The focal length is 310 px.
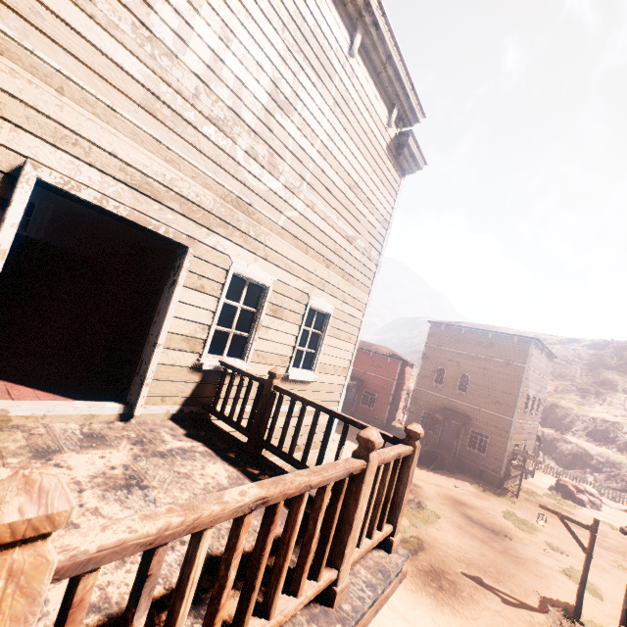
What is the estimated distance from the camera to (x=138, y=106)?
344cm

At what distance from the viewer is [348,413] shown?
94.5 ft

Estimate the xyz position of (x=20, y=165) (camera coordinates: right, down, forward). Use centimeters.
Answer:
(-262, -133, 280)

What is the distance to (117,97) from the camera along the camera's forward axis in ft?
10.7

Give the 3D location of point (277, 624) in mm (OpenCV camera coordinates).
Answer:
(-181, 1576, 1589)

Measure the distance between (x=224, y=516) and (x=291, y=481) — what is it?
422 mm

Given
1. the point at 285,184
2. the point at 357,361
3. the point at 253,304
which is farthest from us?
the point at 357,361

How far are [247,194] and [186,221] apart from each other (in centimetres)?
110

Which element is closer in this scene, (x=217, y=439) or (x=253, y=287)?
(x=217, y=439)

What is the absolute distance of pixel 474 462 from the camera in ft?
77.2

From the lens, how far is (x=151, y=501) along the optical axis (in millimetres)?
2535

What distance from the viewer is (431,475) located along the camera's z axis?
21062 millimetres

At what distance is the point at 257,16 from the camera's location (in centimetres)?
435

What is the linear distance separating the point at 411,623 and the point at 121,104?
1258 centimetres

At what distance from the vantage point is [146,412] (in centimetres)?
409

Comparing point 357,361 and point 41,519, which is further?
point 357,361

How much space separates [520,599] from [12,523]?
624 inches

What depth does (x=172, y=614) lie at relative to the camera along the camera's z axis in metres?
1.12

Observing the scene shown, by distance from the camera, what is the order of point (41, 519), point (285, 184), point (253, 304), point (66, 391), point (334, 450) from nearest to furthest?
point (41, 519) → point (66, 391) → point (285, 184) → point (253, 304) → point (334, 450)

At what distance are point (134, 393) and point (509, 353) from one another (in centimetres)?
2632

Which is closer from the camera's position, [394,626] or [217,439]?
[217,439]

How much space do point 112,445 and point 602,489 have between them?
4087 cm

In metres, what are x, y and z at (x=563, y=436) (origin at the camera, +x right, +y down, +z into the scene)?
(28.67, 14.08, 35.91)
